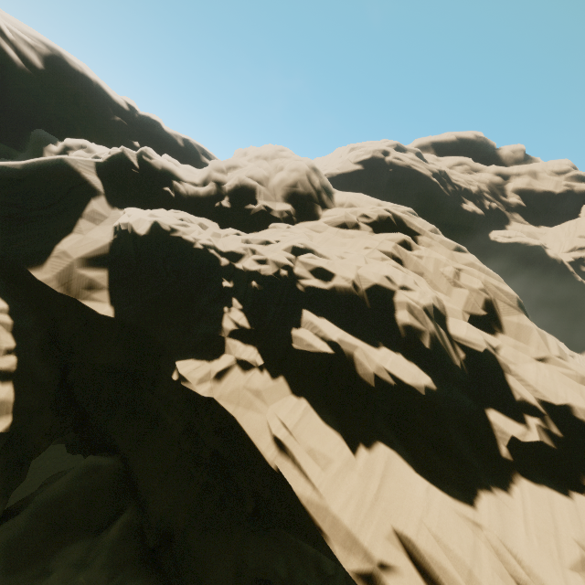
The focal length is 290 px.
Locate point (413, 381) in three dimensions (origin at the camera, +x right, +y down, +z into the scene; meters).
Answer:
(4.27, 3.14, 10.32)

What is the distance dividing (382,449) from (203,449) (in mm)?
6843

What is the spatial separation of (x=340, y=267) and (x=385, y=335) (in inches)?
143

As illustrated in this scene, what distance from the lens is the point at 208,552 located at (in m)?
11.0

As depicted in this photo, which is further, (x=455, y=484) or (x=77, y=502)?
(x=77, y=502)

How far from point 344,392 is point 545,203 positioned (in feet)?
267

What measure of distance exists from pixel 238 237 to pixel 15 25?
123 ft

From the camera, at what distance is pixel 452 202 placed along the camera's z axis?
59.0 meters

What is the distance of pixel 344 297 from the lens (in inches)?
504

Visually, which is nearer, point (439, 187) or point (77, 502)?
point (77, 502)

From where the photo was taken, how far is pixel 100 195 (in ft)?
56.6

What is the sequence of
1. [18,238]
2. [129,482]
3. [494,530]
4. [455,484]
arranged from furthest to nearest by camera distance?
1. [18,238]
2. [129,482]
3. [455,484]
4. [494,530]

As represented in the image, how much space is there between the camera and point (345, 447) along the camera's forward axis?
977 cm

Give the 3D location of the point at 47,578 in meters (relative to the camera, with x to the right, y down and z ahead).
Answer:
(-8.14, 9.48, 9.70)

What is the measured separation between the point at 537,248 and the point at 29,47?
247 feet

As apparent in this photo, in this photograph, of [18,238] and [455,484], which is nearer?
[455,484]

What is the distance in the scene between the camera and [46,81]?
101ft

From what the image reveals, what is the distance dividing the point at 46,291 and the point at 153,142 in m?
39.7

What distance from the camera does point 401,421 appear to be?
10.7 meters

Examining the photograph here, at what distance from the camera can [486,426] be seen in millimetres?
10906

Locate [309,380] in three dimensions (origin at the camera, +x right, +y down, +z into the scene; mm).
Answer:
(696, 3628, 12031)

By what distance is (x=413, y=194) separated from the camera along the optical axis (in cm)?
5847

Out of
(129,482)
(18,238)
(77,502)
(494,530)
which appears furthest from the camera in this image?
(18,238)
